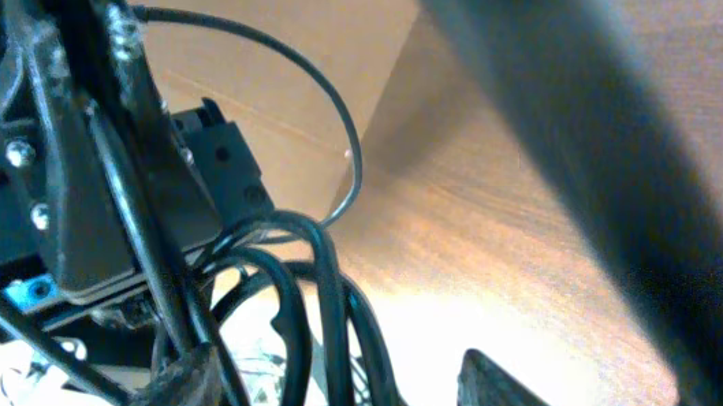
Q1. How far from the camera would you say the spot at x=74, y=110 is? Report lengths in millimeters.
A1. ~95 millimeters

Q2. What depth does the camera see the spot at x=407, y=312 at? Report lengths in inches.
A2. ~29 inches

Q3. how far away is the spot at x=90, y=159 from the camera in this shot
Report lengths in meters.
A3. ~0.10 meters

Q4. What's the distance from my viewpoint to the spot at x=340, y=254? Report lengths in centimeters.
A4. ~97 centimeters

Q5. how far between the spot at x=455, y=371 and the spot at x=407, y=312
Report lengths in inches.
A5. ~6 inches

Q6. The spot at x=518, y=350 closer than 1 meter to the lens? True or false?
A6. True

